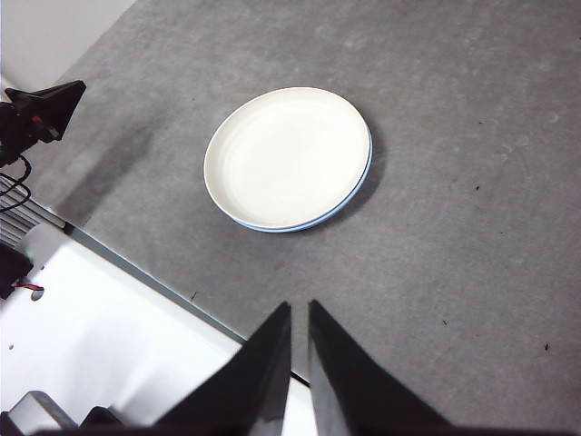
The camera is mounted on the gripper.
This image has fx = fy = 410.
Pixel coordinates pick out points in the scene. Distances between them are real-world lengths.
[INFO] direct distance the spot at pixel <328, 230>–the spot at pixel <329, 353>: 368 millimeters.
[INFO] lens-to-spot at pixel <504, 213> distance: 408 millimeters.
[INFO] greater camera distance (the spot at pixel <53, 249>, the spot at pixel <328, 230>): The spot at pixel <53, 249>.
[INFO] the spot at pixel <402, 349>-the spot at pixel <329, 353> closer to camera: The spot at pixel <329, 353>.
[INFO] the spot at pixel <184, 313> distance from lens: 454 millimeters.
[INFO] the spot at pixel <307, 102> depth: 532 millimeters.
